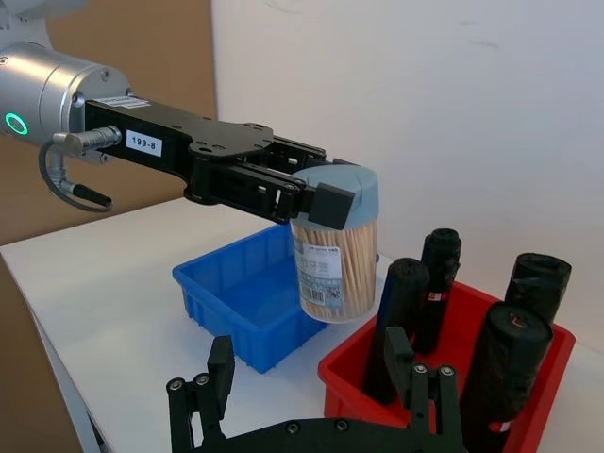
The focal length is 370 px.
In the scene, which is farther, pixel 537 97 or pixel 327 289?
pixel 537 97

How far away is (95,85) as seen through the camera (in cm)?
20.2

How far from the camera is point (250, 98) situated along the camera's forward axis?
79.0 cm

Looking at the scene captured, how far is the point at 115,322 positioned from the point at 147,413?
0.524 ft

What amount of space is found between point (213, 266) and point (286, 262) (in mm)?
144

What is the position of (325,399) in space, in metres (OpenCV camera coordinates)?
(0.024, 0.170, 0.363)

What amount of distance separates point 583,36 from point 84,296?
708 millimetres

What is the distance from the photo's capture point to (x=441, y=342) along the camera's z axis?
0.48 m

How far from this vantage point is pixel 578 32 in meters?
0.40

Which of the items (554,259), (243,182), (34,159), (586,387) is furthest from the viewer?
(34,159)

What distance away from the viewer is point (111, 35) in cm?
67.0

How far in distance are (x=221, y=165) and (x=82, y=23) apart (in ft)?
2.16

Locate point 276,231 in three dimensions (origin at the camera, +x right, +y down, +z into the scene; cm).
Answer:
(-3.8, 0.8, 60.3)

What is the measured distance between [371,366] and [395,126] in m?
0.37

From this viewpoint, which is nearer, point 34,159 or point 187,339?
point 187,339

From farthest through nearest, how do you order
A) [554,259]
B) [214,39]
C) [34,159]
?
[214,39], [34,159], [554,259]

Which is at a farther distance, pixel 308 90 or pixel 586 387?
pixel 308 90

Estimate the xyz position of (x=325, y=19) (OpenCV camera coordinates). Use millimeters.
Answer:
(40, -341, 607)

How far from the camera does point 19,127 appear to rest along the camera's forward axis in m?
0.20

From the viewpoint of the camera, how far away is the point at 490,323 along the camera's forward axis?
27.6 cm

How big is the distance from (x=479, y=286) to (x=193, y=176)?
0.52 meters

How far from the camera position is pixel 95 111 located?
19.4 centimetres

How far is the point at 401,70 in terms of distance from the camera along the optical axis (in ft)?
1.79
